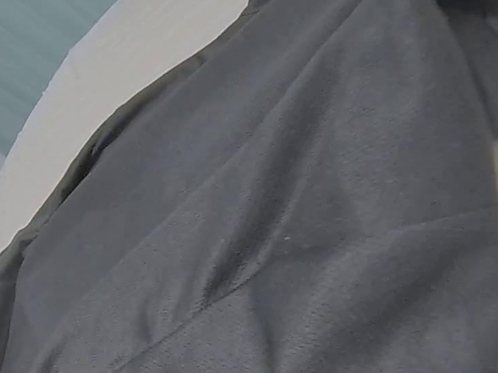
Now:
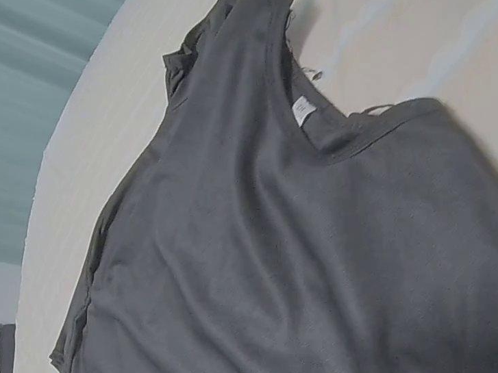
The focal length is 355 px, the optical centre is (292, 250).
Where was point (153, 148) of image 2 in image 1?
[201, 56]
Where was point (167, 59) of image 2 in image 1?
out of view
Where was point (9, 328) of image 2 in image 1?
out of view
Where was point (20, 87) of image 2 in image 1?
out of view
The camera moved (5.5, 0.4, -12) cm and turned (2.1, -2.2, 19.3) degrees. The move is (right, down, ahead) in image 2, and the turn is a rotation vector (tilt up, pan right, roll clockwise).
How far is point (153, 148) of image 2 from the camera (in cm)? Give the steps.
Match in image 1: (201, 56)
Lens distortion: too large to triangulate
Depth ≈ 37.0 cm
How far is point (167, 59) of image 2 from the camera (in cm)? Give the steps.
Match in image 1: out of view, so can't triangulate
Depth ≈ 34.7 cm
